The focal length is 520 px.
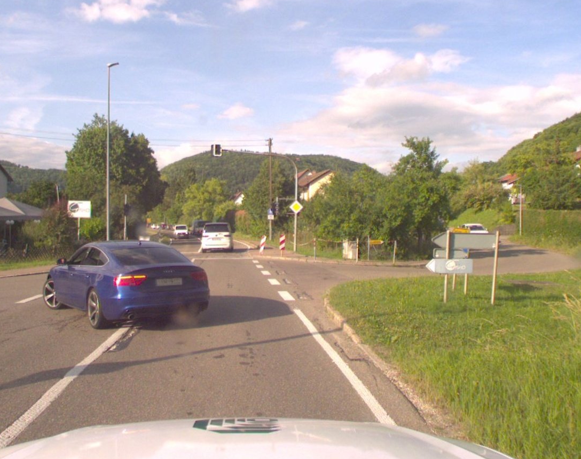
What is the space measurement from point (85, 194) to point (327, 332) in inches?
1971

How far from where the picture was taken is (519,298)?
13210 mm

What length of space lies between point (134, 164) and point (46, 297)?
194 feet

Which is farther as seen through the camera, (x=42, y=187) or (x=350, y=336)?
(x=42, y=187)

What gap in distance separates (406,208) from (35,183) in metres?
36.2

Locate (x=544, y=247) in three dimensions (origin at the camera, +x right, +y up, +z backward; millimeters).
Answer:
(17504, -1246, -38855)

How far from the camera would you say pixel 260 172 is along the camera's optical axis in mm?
53249

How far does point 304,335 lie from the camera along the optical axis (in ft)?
24.5

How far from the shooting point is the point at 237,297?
1157 cm

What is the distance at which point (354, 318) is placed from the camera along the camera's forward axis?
8243 millimetres

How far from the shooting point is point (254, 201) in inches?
2113

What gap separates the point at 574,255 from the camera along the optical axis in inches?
1281

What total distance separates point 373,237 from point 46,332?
69.5 feet

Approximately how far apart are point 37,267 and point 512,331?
1858cm

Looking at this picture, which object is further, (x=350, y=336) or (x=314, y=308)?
(x=314, y=308)

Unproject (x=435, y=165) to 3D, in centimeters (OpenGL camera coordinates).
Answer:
(762, 343, -2917)

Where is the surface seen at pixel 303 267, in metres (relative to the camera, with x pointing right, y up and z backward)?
(0.37, -1.51, -21.16)

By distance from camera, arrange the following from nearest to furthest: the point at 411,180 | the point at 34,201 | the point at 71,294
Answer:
the point at 71,294, the point at 411,180, the point at 34,201

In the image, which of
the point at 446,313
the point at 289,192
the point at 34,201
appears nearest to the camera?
the point at 446,313

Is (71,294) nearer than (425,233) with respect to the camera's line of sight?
Yes

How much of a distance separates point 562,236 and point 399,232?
57.0ft

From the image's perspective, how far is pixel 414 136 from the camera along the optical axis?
28494mm

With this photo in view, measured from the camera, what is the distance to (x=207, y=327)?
25.8 ft
